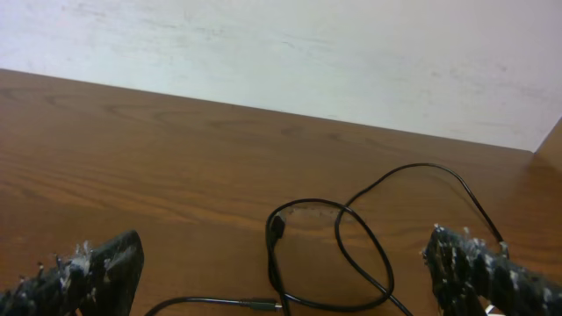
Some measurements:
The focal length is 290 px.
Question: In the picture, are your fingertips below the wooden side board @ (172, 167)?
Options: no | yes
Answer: yes

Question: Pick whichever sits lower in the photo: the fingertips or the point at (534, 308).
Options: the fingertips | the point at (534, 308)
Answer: the point at (534, 308)

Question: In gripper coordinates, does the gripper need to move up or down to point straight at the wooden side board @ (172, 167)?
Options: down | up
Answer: down

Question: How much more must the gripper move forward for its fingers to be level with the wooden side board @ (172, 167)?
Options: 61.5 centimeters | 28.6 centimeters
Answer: 28.6 centimeters

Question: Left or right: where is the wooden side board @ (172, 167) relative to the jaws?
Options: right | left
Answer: left

